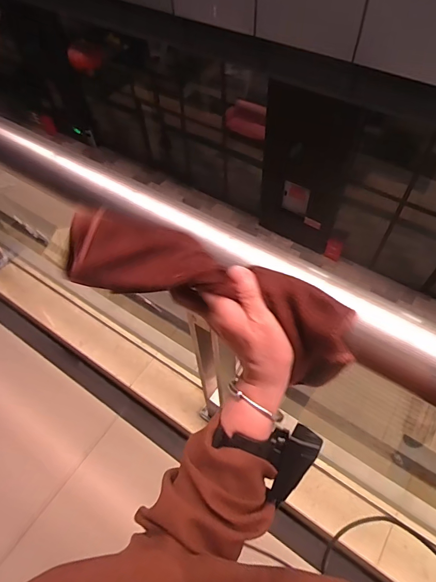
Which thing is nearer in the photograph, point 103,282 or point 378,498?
point 103,282

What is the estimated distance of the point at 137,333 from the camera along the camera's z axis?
1.397 metres

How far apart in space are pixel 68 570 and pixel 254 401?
182mm

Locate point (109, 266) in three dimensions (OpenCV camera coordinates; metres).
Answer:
(-0.097, -0.022, 0.342)

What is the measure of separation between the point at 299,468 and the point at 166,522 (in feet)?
0.425

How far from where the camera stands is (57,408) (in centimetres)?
110.7

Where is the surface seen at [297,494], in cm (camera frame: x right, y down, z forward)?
(22.1, 56.7, 106.9)

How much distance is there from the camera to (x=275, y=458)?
0.362 m

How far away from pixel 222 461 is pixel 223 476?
0.013 meters

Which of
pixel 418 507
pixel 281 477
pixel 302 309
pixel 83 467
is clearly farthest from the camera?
pixel 83 467

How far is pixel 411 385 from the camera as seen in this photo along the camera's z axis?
0.308 meters

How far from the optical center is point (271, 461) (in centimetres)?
36.1

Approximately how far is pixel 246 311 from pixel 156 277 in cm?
8.4

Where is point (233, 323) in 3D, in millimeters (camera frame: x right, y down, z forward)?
(14, 28, 333)

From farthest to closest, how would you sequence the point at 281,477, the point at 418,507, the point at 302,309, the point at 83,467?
1. the point at 83,467
2. the point at 418,507
3. the point at 281,477
4. the point at 302,309

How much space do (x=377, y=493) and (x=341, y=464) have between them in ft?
0.404

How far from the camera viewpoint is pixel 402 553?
3.234ft

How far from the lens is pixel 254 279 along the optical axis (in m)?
0.333

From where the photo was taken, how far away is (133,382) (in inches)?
49.76

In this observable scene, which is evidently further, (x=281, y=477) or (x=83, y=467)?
(x=83, y=467)

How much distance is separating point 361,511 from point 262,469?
0.903 m

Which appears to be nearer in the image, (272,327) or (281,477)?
(272,327)

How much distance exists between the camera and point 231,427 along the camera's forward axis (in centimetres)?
35.1
